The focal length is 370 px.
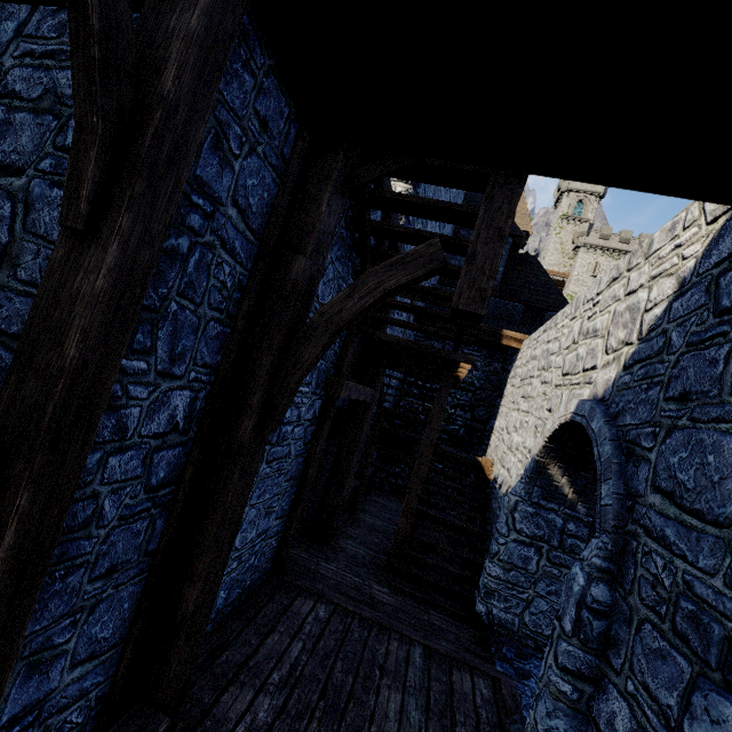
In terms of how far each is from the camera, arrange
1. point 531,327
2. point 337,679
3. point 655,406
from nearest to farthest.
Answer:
point 655,406, point 337,679, point 531,327

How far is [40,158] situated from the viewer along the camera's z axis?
197 centimetres

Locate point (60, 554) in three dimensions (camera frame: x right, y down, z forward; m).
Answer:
(-1.57, 0.97, 1.88)

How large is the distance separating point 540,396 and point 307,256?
19.6ft

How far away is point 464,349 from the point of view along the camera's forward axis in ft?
42.7

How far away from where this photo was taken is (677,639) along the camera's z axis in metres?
2.24

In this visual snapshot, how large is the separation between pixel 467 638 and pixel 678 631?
14.1 ft

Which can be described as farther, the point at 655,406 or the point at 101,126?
the point at 655,406

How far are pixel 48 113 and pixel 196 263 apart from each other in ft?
3.49

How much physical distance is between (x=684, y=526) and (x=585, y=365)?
3140 millimetres

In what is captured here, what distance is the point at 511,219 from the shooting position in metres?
2.62

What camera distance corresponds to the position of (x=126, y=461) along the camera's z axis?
2.12 m

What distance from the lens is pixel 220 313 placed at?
2545mm

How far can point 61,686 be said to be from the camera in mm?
2141

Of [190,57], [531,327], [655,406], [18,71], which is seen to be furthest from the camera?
[531,327]

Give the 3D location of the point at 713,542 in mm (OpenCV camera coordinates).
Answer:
(2084, 1061, 2197)

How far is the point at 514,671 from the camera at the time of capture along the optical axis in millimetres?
5168

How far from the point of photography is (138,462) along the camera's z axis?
222cm

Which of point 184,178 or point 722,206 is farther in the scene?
point 722,206

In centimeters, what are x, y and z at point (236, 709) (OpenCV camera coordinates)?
(-118, 312, 332)

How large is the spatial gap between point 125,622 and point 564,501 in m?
6.00

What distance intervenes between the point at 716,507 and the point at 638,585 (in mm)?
917

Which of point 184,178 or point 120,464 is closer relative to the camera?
point 184,178
